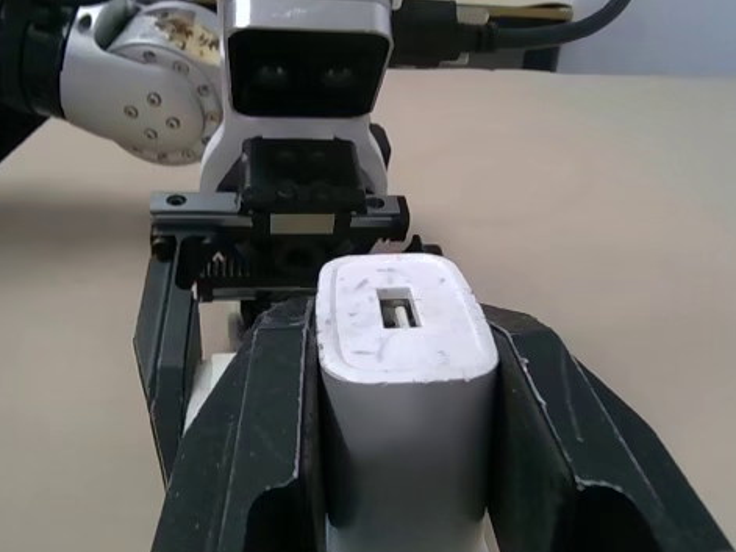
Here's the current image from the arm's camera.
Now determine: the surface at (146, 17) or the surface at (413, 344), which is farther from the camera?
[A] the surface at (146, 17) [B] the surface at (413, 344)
[A]

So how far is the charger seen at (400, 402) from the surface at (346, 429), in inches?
0.3 in.

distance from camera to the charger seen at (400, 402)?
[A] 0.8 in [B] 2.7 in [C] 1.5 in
[B]

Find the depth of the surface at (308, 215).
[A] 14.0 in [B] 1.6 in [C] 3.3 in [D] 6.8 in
[D]

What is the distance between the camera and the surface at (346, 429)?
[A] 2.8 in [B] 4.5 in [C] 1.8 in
[A]

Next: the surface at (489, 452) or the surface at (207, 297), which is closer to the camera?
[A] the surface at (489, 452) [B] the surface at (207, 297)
[A]

